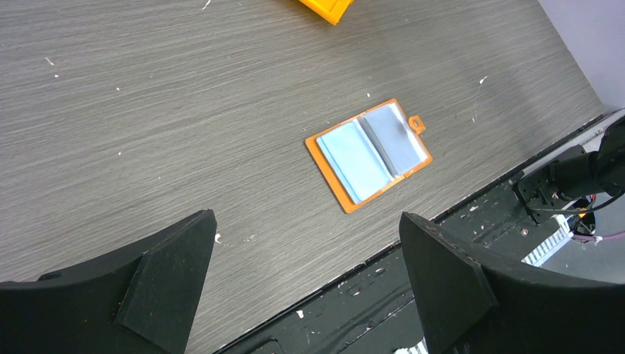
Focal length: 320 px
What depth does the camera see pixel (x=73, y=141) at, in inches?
12.1 in
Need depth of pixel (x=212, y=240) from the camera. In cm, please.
14.7 cm
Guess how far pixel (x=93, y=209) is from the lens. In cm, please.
29.8 cm
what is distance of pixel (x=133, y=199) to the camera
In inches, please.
12.3 in
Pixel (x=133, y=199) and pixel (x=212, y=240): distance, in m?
0.210 m
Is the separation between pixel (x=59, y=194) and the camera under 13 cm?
No
